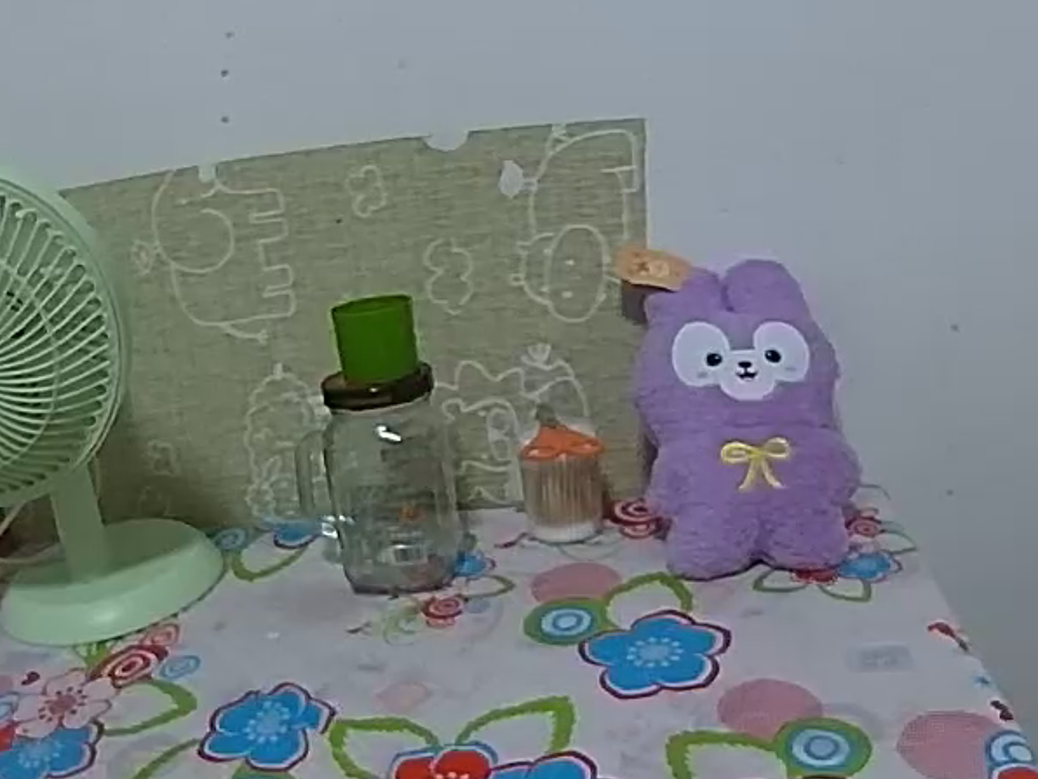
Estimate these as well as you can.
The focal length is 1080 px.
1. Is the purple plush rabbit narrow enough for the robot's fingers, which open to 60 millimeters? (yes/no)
no
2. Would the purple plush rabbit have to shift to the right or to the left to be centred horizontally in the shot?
left
